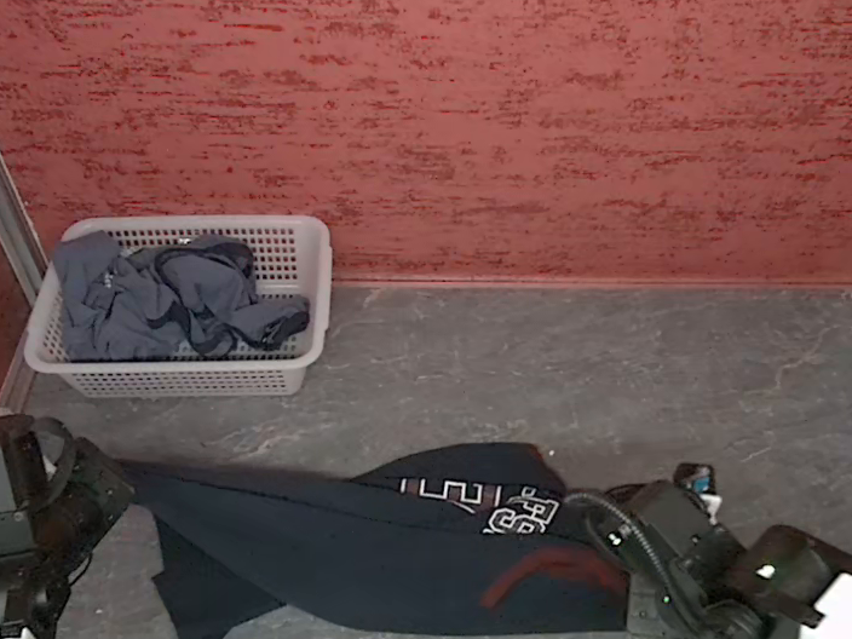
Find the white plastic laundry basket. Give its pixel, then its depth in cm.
(292, 255), 120.4 cm
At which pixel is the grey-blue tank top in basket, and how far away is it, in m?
(115, 297), 1.108 m
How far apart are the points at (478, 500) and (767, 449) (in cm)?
37.3
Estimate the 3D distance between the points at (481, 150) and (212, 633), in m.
0.648
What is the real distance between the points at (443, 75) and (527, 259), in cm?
32.6
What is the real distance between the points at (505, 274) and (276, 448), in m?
0.427
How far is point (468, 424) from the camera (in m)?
1.089
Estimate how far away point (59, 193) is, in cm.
115.3
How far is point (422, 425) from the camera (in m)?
1.094
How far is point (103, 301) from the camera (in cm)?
110.3
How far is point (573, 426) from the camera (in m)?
1.094
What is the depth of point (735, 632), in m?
0.556
